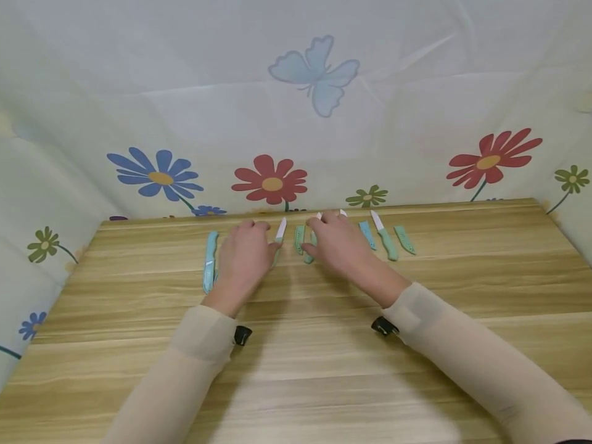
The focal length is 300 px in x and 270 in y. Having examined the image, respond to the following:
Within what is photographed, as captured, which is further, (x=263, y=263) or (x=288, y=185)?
(x=288, y=185)

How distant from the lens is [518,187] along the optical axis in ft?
2.09

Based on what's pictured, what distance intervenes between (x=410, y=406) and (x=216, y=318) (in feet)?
0.99

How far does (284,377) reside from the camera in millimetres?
452

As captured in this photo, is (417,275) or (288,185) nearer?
(417,275)

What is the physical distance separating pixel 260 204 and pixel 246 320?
272 millimetres

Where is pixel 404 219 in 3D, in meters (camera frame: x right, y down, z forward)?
(0.239, -0.006, 0.652)

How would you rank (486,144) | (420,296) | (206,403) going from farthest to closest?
(486,144) → (206,403) → (420,296)

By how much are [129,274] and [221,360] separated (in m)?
0.33

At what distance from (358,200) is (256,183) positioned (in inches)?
9.00

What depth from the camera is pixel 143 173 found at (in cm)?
57.9

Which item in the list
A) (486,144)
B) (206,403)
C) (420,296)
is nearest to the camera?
(420,296)

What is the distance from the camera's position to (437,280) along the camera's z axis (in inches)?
21.40

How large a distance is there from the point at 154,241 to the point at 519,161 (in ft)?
2.54

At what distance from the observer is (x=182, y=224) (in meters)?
0.70

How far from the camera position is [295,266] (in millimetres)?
598

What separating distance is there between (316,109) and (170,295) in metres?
0.44

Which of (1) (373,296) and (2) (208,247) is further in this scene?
(2) (208,247)

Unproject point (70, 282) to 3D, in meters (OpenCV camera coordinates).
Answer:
(-0.444, 0.133, 0.622)

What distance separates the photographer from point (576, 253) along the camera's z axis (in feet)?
1.84

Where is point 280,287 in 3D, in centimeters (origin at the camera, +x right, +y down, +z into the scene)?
(-2.8, 13.6, 56.9)

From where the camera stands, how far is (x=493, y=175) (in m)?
0.61

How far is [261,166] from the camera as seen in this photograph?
566 millimetres
